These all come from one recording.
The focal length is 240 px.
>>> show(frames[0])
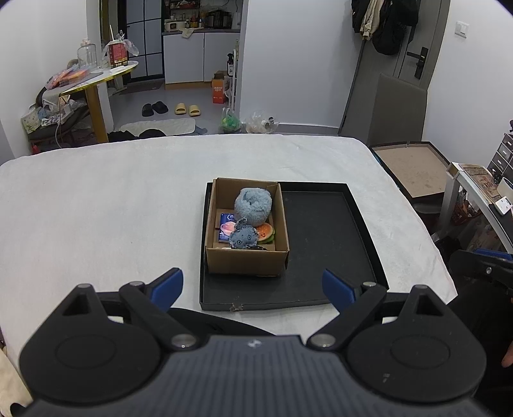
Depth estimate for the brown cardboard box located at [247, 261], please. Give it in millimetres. ~436 mm.
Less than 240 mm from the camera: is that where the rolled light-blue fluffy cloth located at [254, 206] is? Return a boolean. False
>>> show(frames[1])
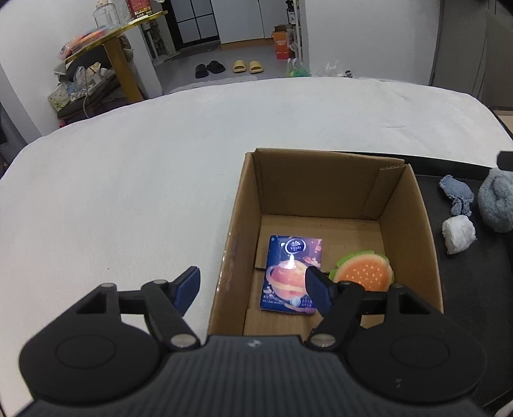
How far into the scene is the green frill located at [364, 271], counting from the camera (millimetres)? ~185 mm.
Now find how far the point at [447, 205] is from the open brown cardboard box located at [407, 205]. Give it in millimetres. ~149 mm.
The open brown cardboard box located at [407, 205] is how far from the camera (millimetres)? ~178 mm.
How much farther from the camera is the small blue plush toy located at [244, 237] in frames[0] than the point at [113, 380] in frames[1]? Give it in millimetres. 460 mm.
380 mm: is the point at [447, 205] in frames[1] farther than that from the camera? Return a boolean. False
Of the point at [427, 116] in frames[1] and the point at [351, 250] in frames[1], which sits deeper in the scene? The point at [427, 116] in frames[1].
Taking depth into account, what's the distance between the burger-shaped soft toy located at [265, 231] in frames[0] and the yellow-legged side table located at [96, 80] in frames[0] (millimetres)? ~1002 mm.
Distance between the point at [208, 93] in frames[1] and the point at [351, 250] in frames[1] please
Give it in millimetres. ~496 mm.
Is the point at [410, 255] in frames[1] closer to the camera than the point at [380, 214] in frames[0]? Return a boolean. True
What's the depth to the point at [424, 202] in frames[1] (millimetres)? ~259 mm.
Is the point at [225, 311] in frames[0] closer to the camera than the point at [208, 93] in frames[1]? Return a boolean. True
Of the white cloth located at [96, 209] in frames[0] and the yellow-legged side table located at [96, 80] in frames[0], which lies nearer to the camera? The white cloth.
